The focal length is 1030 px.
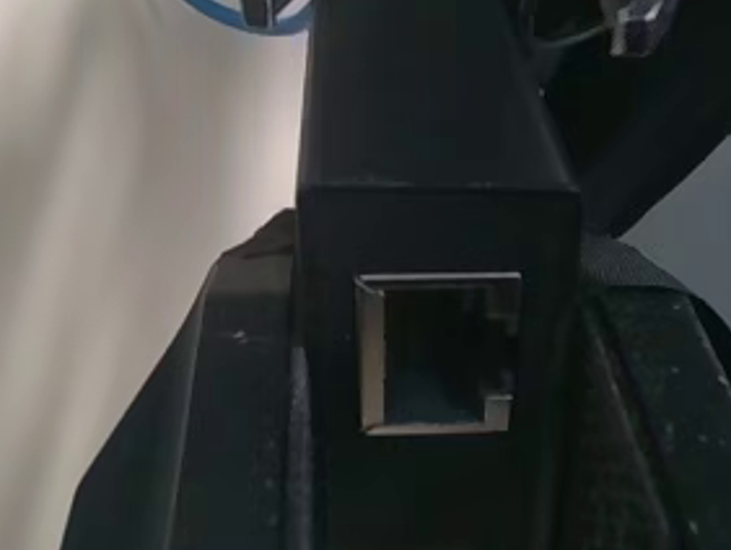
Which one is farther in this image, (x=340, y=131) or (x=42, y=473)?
(x=42, y=473)

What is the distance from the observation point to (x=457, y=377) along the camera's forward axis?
0.076 m

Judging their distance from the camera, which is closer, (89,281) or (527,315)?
(527,315)

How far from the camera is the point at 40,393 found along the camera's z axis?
209 millimetres

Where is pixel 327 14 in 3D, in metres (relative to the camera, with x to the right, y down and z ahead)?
(-0.004, -0.026, 0.100)

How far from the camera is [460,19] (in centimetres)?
9.9

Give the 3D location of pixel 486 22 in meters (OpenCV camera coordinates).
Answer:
(0.012, -0.025, 0.099)

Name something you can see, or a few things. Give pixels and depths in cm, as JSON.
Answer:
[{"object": "small black box", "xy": [436, 320], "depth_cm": 7.5}]

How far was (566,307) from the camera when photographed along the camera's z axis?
75 millimetres

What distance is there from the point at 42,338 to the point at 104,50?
114 millimetres

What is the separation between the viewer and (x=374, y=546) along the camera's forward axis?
0.271 feet

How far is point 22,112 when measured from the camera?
0.861 feet

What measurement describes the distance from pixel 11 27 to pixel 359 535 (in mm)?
244

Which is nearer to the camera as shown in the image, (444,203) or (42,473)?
(444,203)

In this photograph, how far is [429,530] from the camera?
0.082 m

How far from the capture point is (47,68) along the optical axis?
280 millimetres
